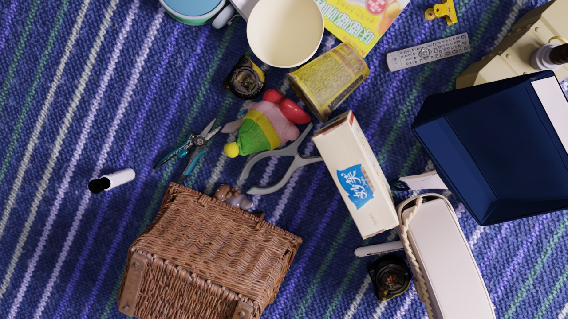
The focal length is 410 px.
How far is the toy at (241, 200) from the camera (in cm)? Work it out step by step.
Opposite edges: (215, 190), (265, 213)
True size across the line of sight ≈ 9.7 cm
Size in the image = sqrt((265 - 215)^2 + (213 - 190)^2) = 55 px
Distance = focal length * true size / size in the image = 410 * 9.7 / 55 = 72.3 cm
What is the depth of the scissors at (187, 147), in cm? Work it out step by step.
Opposite edges: (153, 168), (216, 118)
True size across the line of sight ≈ 14.3 cm
Size in the image = sqrt((216 - 153)^2 + (168 - 118)^2) = 80 px
Distance = focal length * true size / size in the image = 410 * 14.3 / 80 = 73.3 cm
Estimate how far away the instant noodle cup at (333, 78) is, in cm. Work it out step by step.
Opposite edges: (301, 100), (357, 50)
True size across the line of sight ≈ 12.0 cm
Size in the image = sqrt((357 - 301)^2 + (100 - 50)^2) = 75 px
Distance = focal length * true size / size in the image = 410 * 12.0 / 75 = 65.6 cm
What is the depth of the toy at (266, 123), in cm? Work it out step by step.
Opposite edges: (229, 157), (294, 102)
True size across the line of sight ≈ 14.1 cm
Size in the image = sqrt((294 - 229)^2 + (157 - 102)^2) = 85 px
Distance = focal length * true size / size in the image = 410 * 14.1 / 85 = 68.0 cm
